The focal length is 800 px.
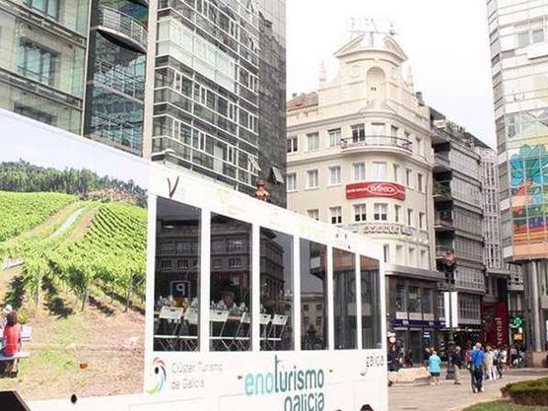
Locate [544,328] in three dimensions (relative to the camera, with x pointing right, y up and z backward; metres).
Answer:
(20.05, -9.13, -58.81)

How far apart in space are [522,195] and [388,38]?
56.1 feet

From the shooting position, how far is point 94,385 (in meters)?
7.69

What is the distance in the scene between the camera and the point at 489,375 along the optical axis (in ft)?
134

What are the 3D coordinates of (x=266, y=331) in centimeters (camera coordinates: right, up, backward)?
(-10, -175, -1107)

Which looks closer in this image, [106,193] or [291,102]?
[106,193]

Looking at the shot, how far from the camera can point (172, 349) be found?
356 inches

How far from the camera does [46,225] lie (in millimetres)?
7072

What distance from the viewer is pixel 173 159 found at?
139ft

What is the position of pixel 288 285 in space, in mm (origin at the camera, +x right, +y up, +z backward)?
(212, -1177, -11753)

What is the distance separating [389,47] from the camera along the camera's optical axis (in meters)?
65.0

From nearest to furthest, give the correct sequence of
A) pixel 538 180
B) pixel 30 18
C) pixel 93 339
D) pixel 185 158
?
pixel 93 339 < pixel 30 18 < pixel 185 158 < pixel 538 180

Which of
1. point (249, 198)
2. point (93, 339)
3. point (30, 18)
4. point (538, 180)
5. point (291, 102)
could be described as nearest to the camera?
point (93, 339)

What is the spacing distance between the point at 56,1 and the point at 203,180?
92.7 ft

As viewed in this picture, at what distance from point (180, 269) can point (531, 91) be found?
54.8m

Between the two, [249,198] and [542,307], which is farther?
[542,307]

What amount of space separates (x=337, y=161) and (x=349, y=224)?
526 centimetres

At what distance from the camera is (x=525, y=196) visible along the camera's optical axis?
190ft

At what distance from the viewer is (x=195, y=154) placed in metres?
44.8

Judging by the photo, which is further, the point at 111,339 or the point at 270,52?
the point at 270,52

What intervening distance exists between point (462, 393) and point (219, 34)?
28.4 meters

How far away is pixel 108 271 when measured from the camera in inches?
313

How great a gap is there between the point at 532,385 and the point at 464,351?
52.1m
